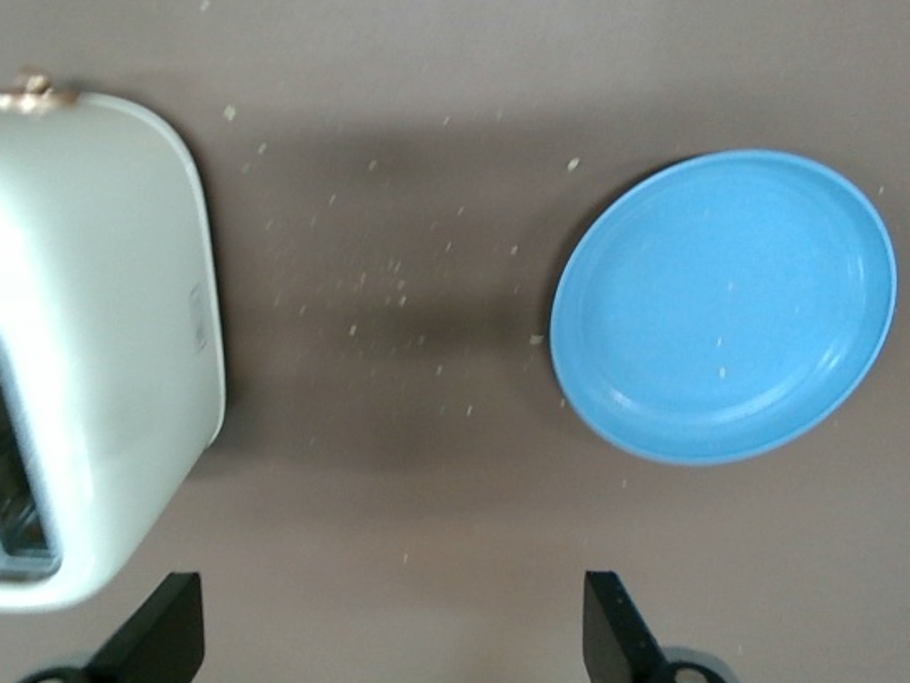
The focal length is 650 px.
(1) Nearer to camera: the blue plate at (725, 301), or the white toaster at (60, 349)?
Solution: the white toaster
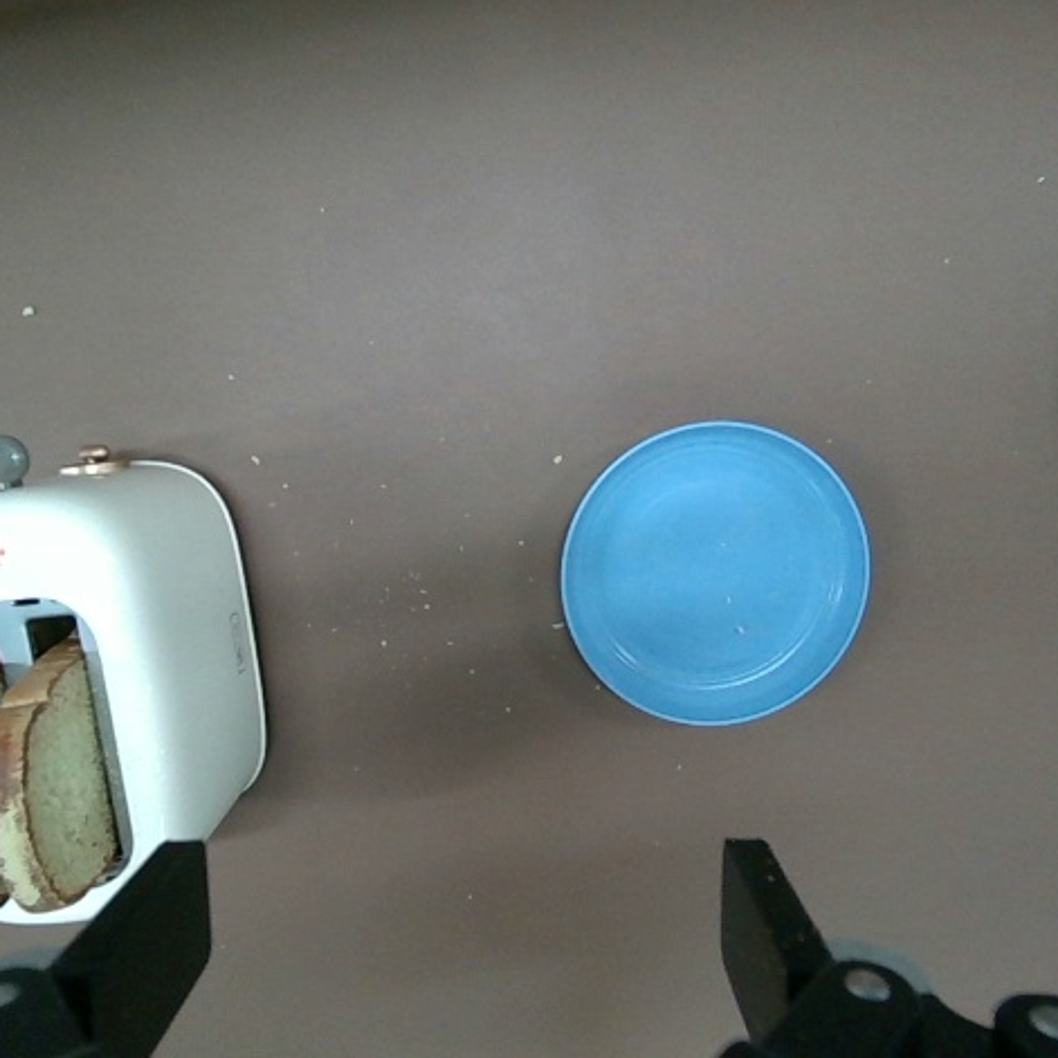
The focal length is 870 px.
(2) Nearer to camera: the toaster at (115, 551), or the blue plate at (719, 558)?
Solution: the toaster
